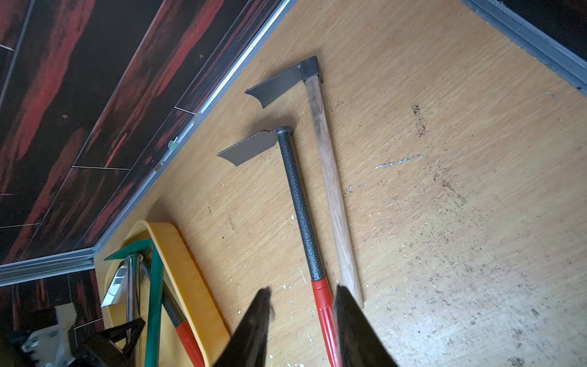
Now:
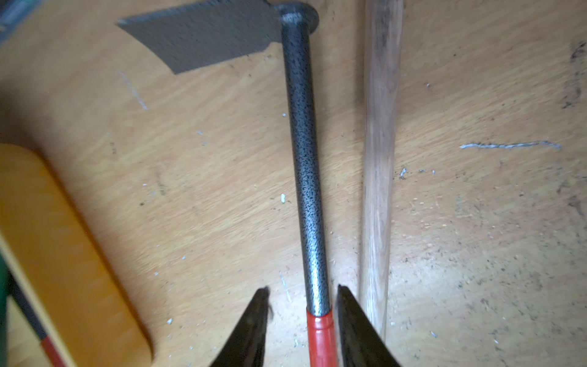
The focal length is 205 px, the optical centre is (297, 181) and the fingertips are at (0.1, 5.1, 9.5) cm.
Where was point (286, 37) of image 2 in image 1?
[279, 140]
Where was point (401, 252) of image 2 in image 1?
[361, 235]
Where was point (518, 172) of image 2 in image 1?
[409, 174]
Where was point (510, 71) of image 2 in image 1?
[388, 126]
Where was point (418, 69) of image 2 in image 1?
[344, 136]
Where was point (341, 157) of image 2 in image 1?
[318, 188]
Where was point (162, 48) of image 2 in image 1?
[231, 157]
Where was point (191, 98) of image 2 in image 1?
[244, 175]
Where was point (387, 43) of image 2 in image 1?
[321, 131]
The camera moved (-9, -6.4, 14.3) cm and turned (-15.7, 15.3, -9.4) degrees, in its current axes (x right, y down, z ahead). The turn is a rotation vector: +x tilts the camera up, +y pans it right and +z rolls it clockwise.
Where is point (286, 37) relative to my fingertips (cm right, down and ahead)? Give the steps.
In image 1: (279, 140)
Lens distortion: small
With the camera's turn undone = (279, 140) rotated by (15.7, -15.3, 9.4) degrees = (229, 64)
Parallax in x = 229 - 286 = -57 px
Pixels from centre = 229 - 297 = -68 px
Depth = (focal length · move right - pixels from centre · move ahead) / parallax = (205 · (-9) - (-68) · 14.3) / (-57) = (-1845 - (-972.4)) / (-57) = -872.6 / (-57) = 15.3 cm
Right of the camera ≈ -0.8 cm
Down from the camera ≈ -10.1 cm
From the fingertips = (right, down, depth) - fingertips = (-0.8, -10.1, 15.3) - (0.1, 5.1, 9.5) = (-0.9, -15.2, 5.8) cm
Between the fingers? no
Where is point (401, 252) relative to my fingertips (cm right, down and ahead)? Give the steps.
In image 1: (361, 235)
Lens distortion: small
With the camera's turn undone = (361, 235) rotated by (15.7, -15.3, 9.4) degrees = (299, 181)
Parallax in x = 299 - 401 = -102 px
Pixels from centre = 299 - 297 = 2 px
Depth = (focal length · move right - pixels from centre · move ahead) / parallax = (205 · (-9) - 2 · 14.3) / (-102) = (-1845 - 28.6) / (-102) = -1873.6 / (-102) = 18.4 cm
Right of the camera ≈ 9.4 cm
Down from the camera ≈ 5.8 cm
From the fingertips = (right, down, depth) - fingertips = (9.4, 5.8, 18.4) - (0.1, 5.1, 9.5) = (9.3, 0.7, 8.9) cm
Between the fingers? no
